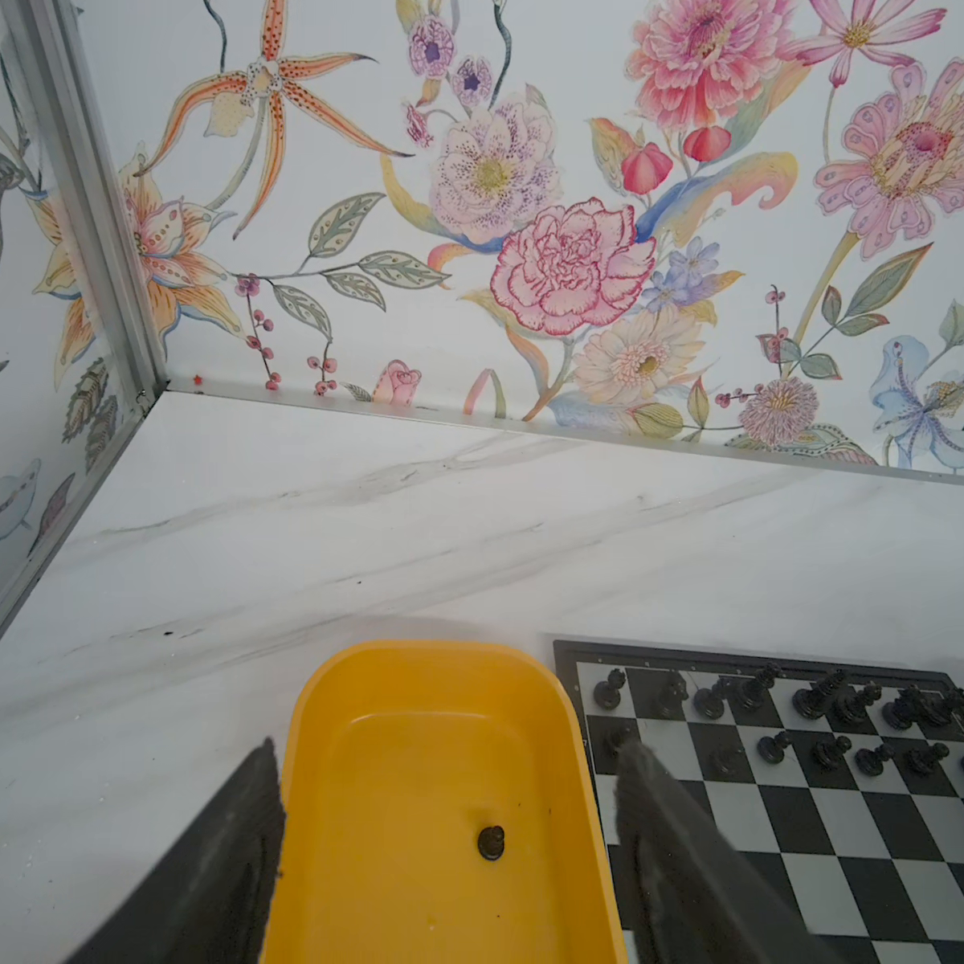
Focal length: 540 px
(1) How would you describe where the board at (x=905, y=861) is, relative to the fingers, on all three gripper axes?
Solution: 27.8 centimetres right / 25.8 centimetres down / 12.8 centimetres forward
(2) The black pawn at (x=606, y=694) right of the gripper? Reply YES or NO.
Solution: YES
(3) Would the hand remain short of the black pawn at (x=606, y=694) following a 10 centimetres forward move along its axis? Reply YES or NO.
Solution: YES
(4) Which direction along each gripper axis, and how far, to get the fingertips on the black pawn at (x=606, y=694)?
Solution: 11.0 centimetres right / 20.9 centimetres down / 20.5 centimetres forward
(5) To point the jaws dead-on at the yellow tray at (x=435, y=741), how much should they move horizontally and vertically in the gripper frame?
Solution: 0.8 centimetres left / 22.3 centimetres down
